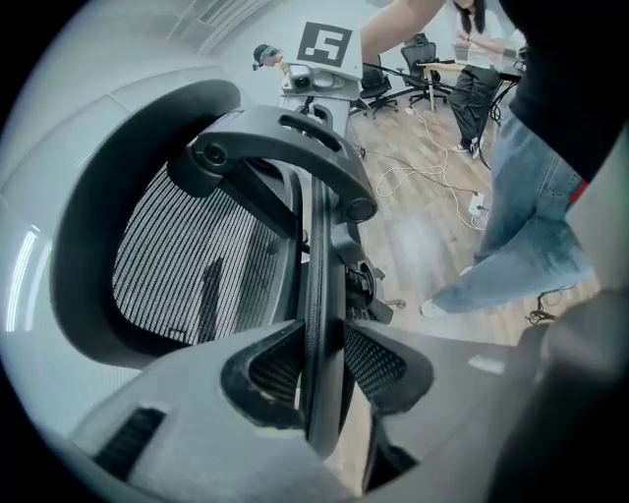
what depth is point column 359, row 134 at
A: 1.33m
B: 2.05m
B
Estimate depth: point column 390, row 188.
A: 2.26m
B: 6.90m
C: 3.95m
D: 1.29m
D
Which one is farther, camera-wise: point column 436, row 210 or point column 393, row 144?
A: point column 393, row 144
B: point column 436, row 210
A
how far away is point column 393, row 144 from point column 390, row 188
A: 0.39m
B: 3.55m
C: 1.70m
D: 0.81m
D
what depth is point column 402, row 204 at
A: 1.94m
B: 0.69m
C: 1.16m
C
